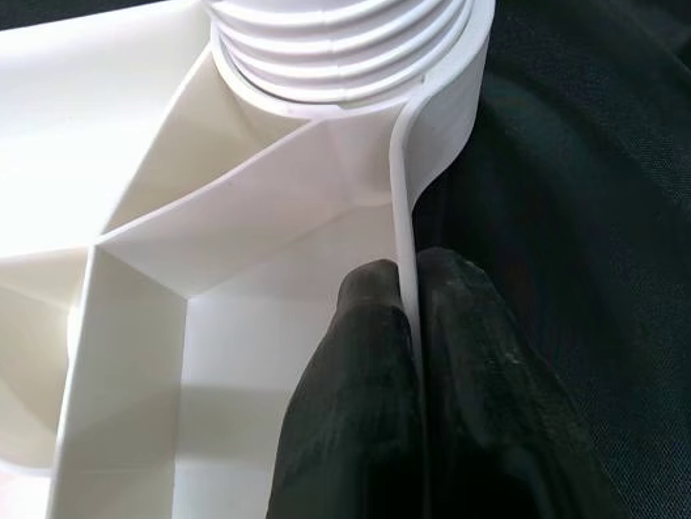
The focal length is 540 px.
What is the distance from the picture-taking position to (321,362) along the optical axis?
0.067 metres

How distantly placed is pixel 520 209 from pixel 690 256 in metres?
0.041

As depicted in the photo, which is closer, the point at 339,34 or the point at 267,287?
the point at 339,34

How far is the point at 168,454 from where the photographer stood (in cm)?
13.3

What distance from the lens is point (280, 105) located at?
10.9cm

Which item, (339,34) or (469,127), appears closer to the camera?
(339,34)

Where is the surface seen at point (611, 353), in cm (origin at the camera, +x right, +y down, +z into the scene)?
(5.9, 2.1, 11.7)

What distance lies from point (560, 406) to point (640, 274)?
0.080m

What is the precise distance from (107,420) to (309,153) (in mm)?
73

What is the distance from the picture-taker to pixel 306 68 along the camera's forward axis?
0.099 metres

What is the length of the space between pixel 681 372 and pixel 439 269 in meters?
0.074

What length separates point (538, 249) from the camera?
0.127 meters

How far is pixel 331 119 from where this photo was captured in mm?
107

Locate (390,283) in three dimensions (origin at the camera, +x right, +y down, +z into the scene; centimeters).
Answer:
(0.7, 0.4, 7.9)

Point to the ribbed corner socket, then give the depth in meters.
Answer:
(347, 20), 0.085 meters

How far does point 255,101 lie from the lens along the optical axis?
0.111m

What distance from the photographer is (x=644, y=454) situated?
109 millimetres
